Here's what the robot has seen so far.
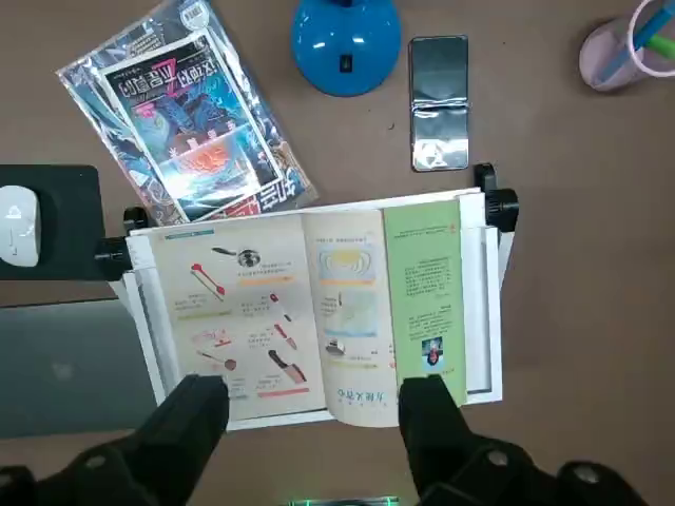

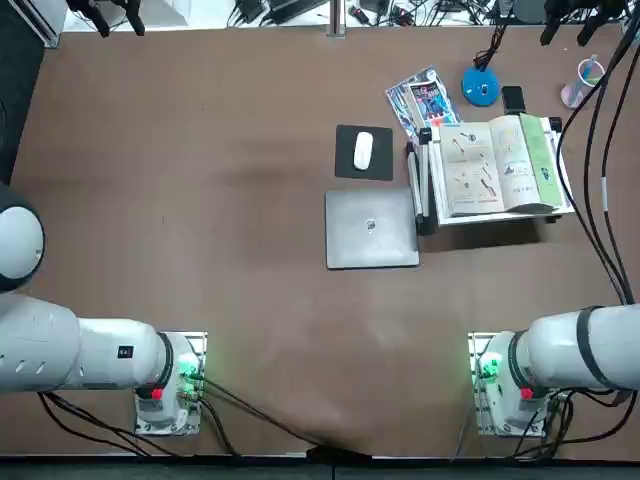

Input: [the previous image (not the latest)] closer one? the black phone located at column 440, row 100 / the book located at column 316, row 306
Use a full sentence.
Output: Looking at the black phone located at column 440, row 100 and the book located at column 316, row 306, the camera sits closer to the book.
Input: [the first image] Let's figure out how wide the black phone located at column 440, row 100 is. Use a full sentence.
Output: The span of the black phone located at column 440, row 100 from edge to edge is 7.7 centimetres.
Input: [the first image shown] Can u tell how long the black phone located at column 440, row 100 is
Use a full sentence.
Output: Taking its longest dimension, the black phone located at column 440, row 100 measures about 16.7 centimetres.
